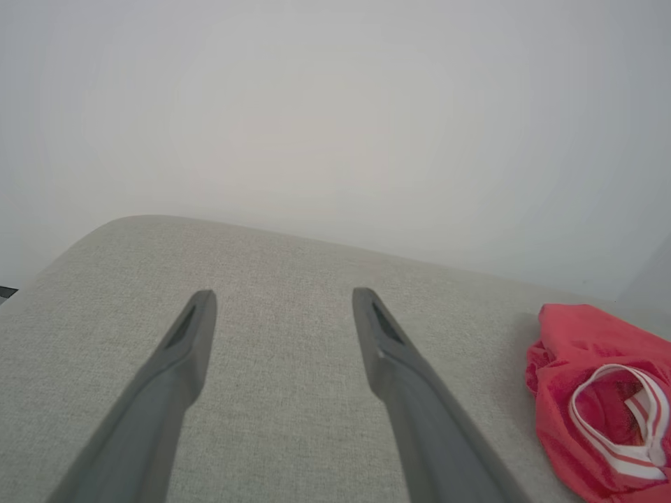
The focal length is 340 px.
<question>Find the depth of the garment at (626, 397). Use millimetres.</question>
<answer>About 270 millimeters.</answer>
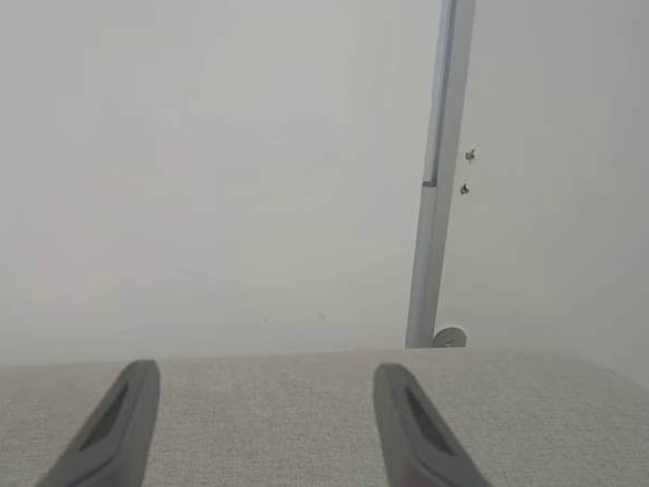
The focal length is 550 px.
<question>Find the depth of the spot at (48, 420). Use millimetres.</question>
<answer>About 350 millimeters.</answer>
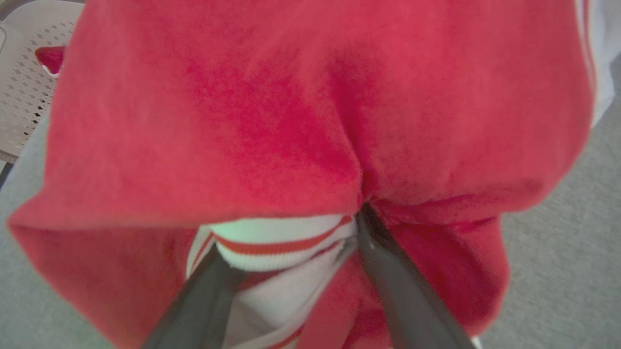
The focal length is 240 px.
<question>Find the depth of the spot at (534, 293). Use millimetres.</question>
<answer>About 73 millimeters.</answer>
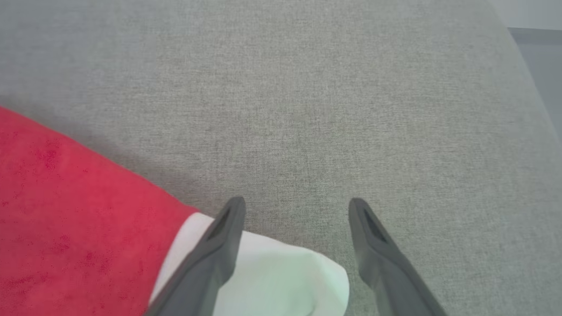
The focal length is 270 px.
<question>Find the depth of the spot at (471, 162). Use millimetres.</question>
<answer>About 185 millimeters.</answer>
